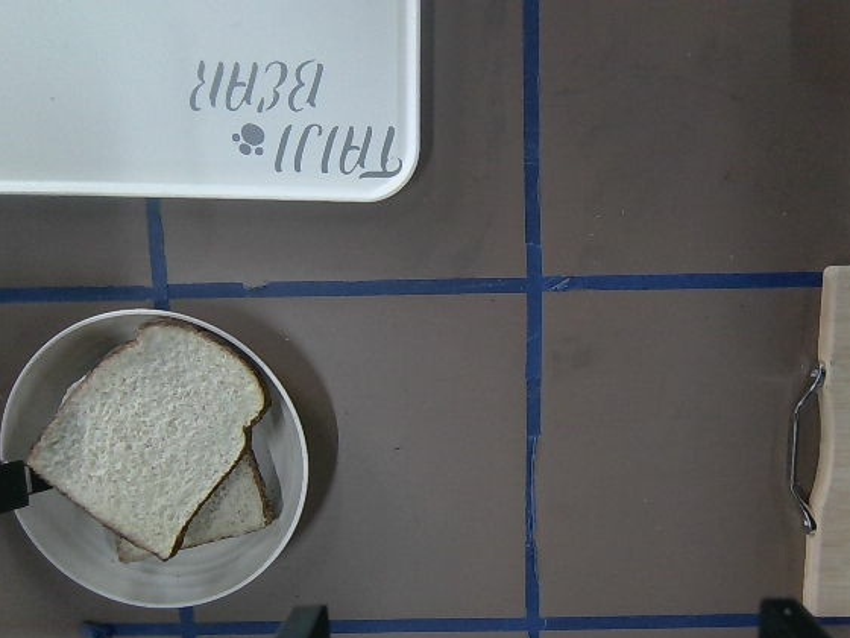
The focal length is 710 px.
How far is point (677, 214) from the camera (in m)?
0.455
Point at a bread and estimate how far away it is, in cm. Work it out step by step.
Pixel: (152, 432)
Edges: (93, 515), (215, 339)
Size in pixels = √((215 - 93)² + (515 - 339)²) = 214 px
Physical size ≈ 13.0 cm
Depth = focal length × physical size / size in pixels = 710 × 13.0 / 214 = 43.1 cm
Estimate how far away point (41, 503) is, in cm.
46.7
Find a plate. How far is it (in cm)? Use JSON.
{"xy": [202, 573], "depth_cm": 47.7}
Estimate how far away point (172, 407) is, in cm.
44.3
